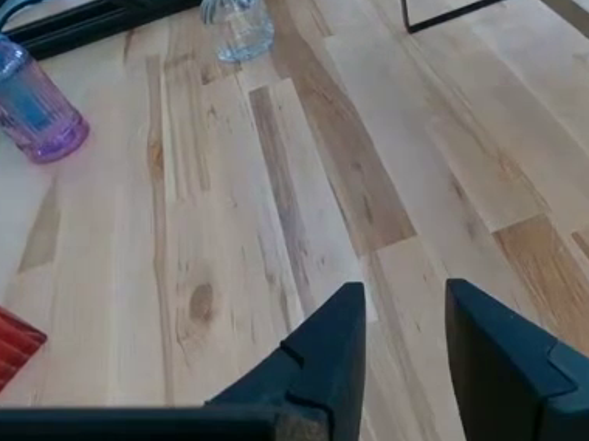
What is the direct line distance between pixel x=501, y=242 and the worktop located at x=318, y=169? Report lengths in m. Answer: approx. 0.155 m
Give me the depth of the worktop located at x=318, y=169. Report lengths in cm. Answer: approx. 40.2 cm
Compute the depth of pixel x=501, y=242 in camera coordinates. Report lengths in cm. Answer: approx. 31.1 cm
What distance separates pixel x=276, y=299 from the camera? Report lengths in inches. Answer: approx. 13.3 in
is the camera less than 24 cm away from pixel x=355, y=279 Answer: nope
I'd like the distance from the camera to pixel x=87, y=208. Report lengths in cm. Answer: approx. 45.5 cm
